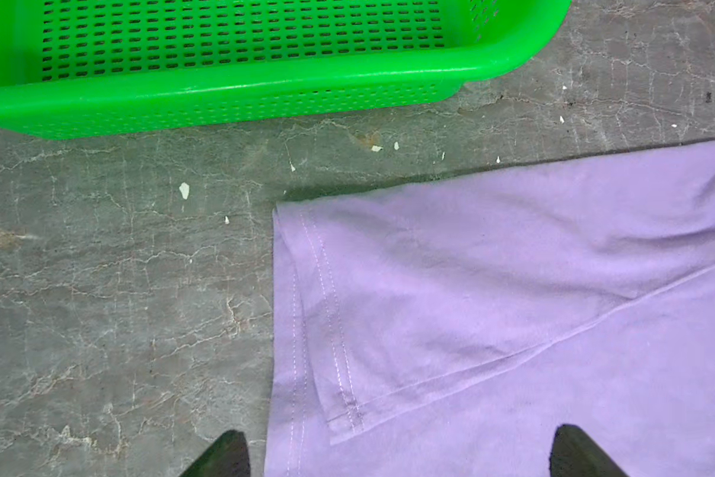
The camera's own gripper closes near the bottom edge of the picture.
Question: In end-effector terms, how much left/right and up/down until the tool tip points at the green basket at (48, 14)?
Answer: left: 23.9 centimetres, up: 9.1 centimetres

Question: The gripper tips — how far from the lavender cloth at (712, 300)?
Answer: about 28.0 centimetres

Question: find the forward offset of the green basket at (48, 14) from the fingertips along the gripper's pointing direction
Answer: about 24.9 centimetres

